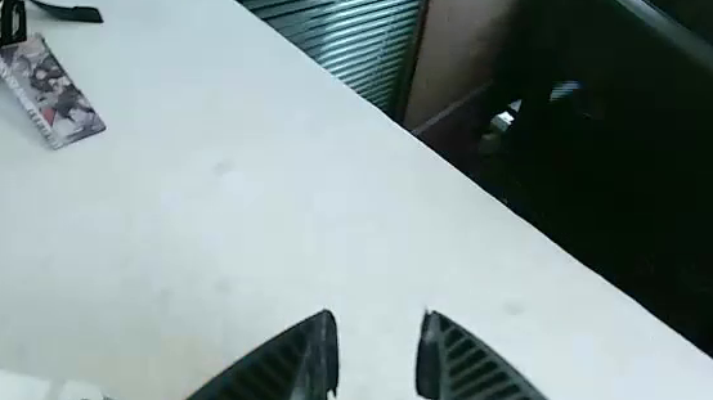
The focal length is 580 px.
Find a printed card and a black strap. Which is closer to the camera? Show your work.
Printed card: pixel (53, 91), depth: about 50.0 cm
Black strap: pixel (63, 10), depth: about 60.5 cm
Comparison: 50.0 < 60.5
Answer: printed card
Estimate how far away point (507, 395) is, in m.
0.104
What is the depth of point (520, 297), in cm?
53.3
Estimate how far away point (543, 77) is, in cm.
73.3
